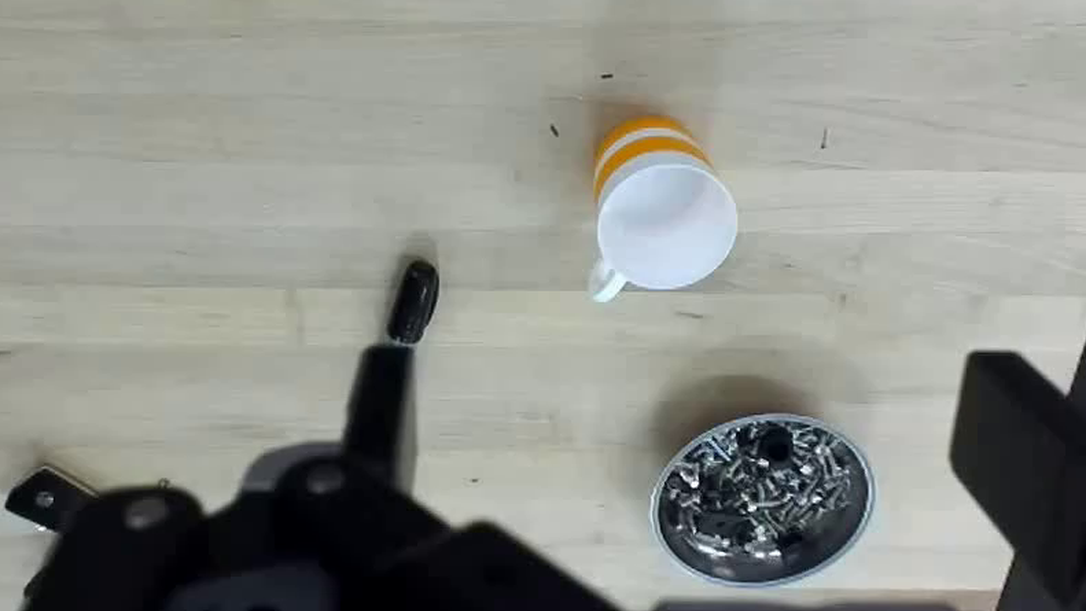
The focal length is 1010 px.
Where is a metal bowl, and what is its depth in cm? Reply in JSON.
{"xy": [765, 490], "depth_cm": 68.4}
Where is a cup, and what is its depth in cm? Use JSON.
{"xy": [667, 213], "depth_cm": 52.7}
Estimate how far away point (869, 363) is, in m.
0.662
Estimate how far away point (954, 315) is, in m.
0.645
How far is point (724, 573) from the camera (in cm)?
70.6
